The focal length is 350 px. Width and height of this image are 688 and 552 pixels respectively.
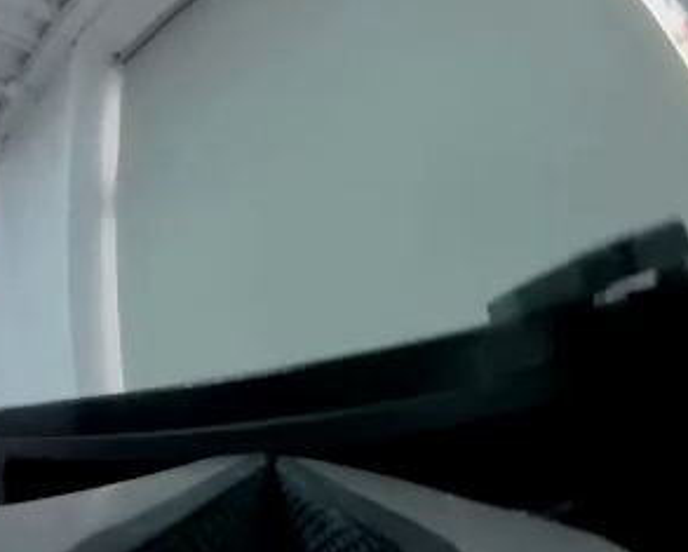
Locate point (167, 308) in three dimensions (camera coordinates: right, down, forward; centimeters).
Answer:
(-52.8, 9.9, 97.2)

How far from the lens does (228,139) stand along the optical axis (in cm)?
95.6

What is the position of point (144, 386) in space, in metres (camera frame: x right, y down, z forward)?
(-0.627, 0.357, 0.977)

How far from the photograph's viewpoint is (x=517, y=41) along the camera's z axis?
0.675m

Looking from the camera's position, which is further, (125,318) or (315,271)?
(125,318)

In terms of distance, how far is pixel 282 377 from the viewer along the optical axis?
125 millimetres

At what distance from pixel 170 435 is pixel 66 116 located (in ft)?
5.268

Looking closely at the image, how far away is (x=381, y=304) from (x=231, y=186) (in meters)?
0.529

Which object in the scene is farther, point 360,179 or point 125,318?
point 125,318

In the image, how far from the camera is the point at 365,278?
749 millimetres

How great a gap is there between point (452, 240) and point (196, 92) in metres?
0.961

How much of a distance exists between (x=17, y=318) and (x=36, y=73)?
1311 millimetres

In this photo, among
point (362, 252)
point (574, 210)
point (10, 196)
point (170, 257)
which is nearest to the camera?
point (574, 210)

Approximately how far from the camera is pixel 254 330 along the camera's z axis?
2.750 feet

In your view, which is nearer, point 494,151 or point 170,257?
point 494,151

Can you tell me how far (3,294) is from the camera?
1.227m

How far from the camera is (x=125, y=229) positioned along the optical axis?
3.646ft

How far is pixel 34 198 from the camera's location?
1153 millimetres

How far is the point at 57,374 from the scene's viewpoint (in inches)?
35.65

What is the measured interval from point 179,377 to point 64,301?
48.1 centimetres

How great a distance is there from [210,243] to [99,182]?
635mm

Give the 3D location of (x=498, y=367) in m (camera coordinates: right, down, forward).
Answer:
(0.052, 0.030, 0.114)

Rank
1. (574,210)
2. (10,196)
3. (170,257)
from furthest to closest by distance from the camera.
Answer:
(10,196)
(170,257)
(574,210)
